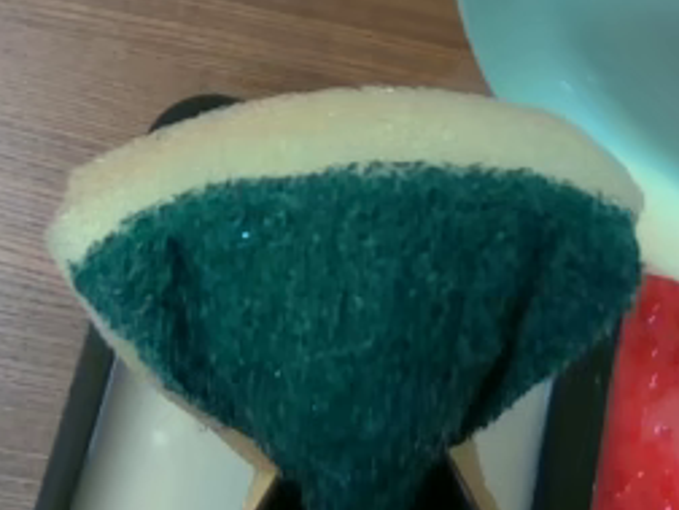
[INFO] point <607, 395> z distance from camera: 32.5 cm.
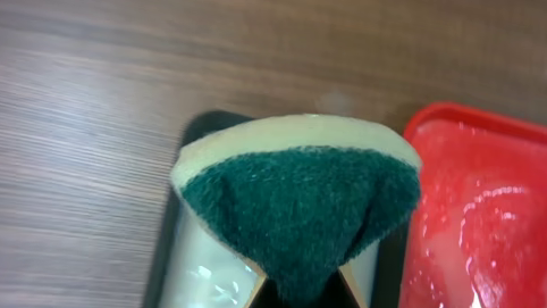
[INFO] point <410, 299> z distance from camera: 31.6 cm.
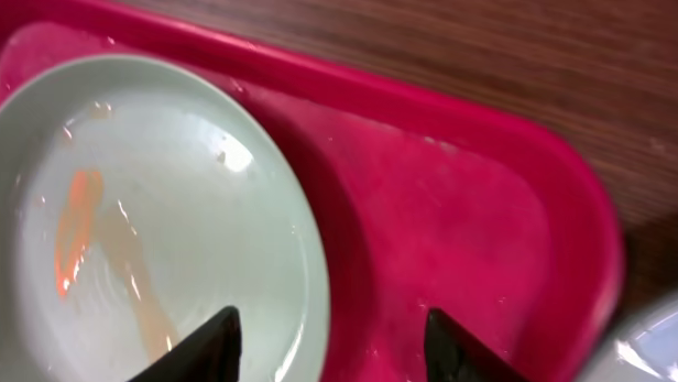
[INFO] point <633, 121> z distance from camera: 12.3 cm.
